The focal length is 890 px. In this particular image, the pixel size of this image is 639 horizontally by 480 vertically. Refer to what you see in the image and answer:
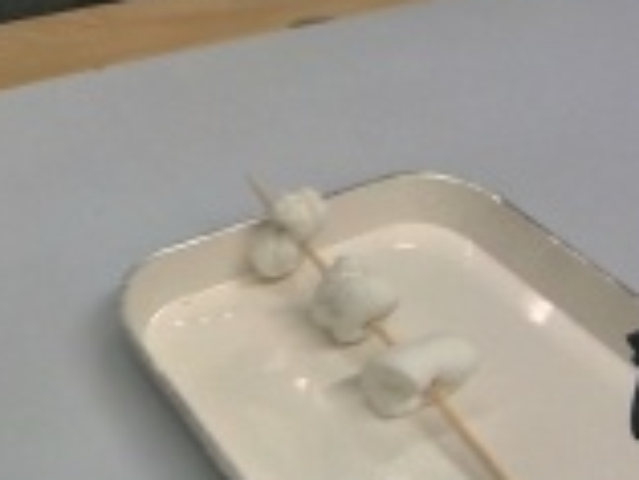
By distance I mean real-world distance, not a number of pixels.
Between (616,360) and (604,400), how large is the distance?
19 mm

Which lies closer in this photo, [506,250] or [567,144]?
[506,250]

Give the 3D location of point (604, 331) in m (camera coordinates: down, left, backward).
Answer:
(0.029, -0.087, -0.304)

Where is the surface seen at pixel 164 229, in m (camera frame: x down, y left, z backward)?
(-0.004, 0.056, -0.314)

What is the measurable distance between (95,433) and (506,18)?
0.345m

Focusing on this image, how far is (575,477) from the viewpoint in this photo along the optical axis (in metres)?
0.262

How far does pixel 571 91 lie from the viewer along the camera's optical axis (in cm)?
44.3

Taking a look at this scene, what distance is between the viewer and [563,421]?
278mm

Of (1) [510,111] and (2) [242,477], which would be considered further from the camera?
(1) [510,111]

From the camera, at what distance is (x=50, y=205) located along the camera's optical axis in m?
0.313

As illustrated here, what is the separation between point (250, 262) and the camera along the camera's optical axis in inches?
11.74

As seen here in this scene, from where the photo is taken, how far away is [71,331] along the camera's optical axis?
0.267 metres

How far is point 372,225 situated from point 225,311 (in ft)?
0.231

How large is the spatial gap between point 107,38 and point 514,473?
0.304 metres

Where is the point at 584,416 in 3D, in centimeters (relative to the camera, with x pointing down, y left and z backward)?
(5.2, -7.4, -28.0)

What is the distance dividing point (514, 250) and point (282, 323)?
0.294ft

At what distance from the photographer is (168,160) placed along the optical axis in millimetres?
347

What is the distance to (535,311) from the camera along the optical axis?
313 mm

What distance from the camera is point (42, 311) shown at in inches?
10.67

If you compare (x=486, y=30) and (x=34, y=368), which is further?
(x=486, y=30)

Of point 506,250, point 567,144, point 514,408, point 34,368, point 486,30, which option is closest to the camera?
point 34,368

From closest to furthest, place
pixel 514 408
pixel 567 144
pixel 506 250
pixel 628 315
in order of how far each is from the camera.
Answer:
pixel 514 408
pixel 628 315
pixel 506 250
pixel 567 144

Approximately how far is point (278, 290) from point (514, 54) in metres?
0.224
